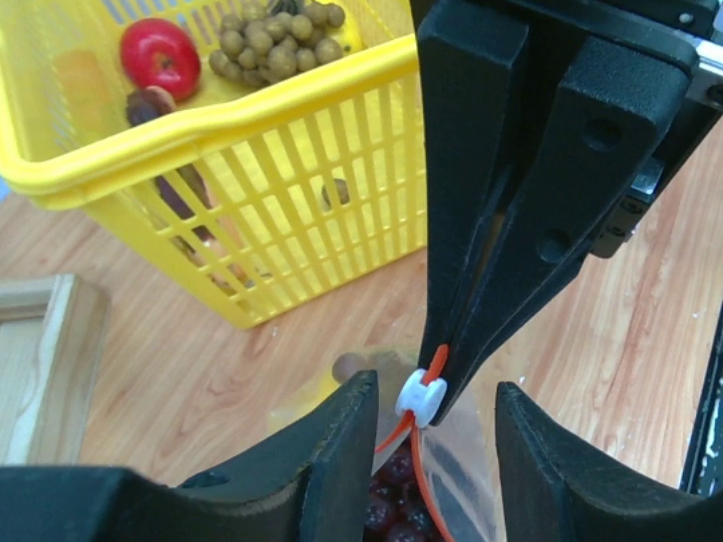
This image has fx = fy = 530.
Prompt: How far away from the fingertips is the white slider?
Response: 0.8 cm

